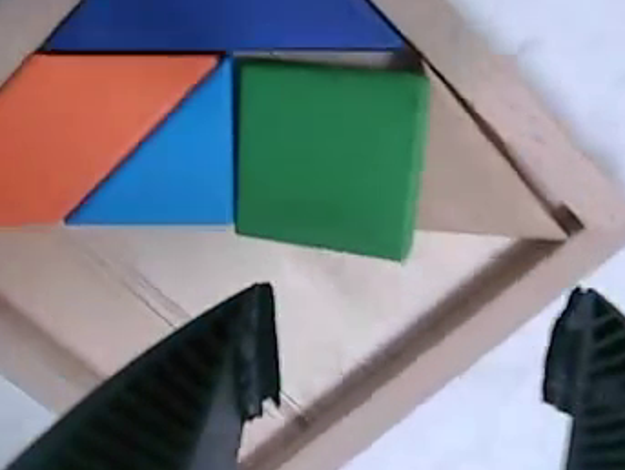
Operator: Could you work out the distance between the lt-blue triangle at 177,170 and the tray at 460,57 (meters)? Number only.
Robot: 0.060
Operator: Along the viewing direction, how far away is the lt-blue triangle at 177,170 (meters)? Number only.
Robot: 0.165
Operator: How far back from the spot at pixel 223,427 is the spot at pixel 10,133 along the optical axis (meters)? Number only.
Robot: 0.052
